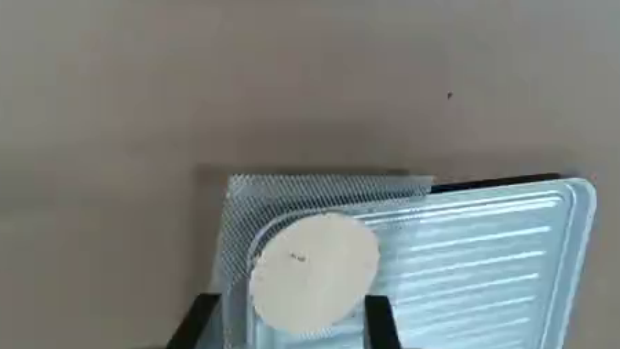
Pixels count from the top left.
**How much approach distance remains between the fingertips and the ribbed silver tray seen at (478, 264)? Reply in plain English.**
Still 22.0 cm.

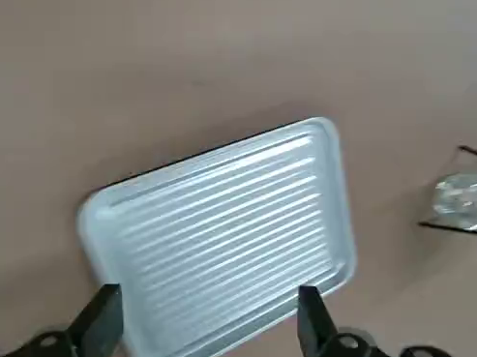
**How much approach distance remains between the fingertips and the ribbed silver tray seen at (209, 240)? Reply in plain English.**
Still 20.0 cm.

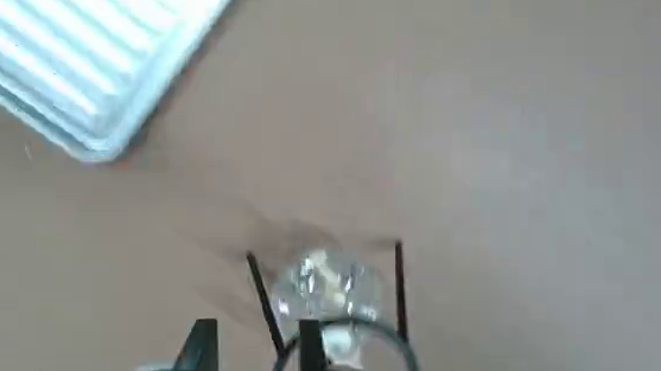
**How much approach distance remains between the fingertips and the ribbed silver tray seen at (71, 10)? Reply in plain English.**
Still 18.3 cm.

